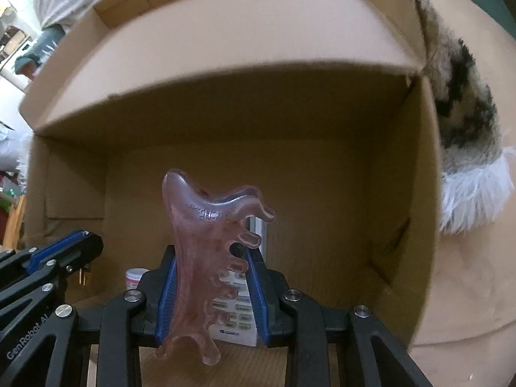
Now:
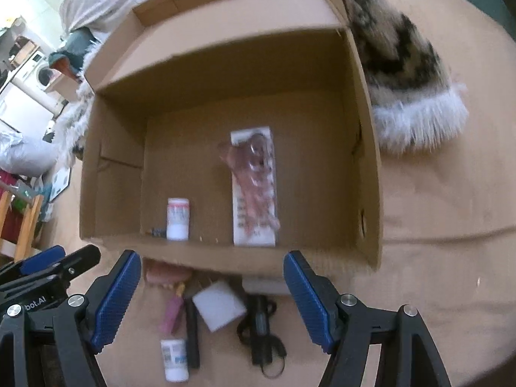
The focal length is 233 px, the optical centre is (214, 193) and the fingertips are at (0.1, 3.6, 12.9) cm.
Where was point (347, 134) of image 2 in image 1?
[368, 215]
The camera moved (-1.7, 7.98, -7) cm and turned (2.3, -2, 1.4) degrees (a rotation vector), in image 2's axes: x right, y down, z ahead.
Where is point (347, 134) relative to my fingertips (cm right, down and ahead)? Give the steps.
Match in image 1: (368, 215)
Lens distortion: too large to triangulate
Depth by eye ≈ 21.5 cm
Right of the camera ≈ 14.2 cm
Down from the camera ≈ -6.3 cm
From the fingertips = (right, down, depth) - fingertips = (14.2, -6.3, 21.5) - (0.1, 3.6, 12.9) = (14.1, -9.9, 8.6) cm
Between the fingers? no
